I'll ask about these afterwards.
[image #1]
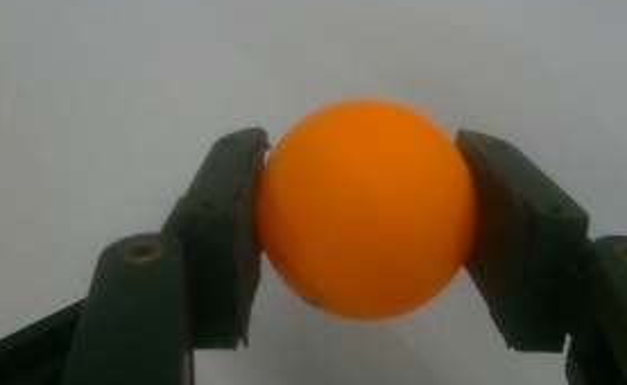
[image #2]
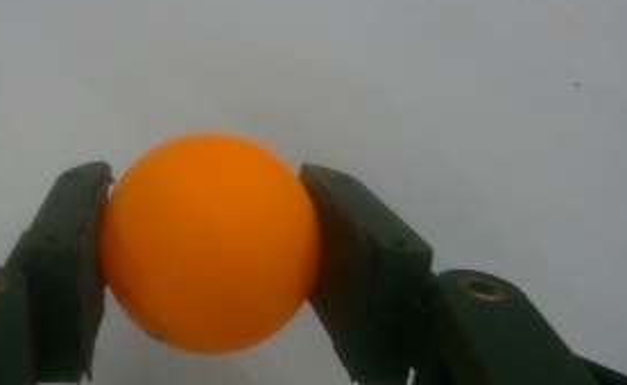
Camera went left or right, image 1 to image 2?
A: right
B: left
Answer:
A
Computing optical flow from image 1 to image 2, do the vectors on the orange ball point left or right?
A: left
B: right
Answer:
A
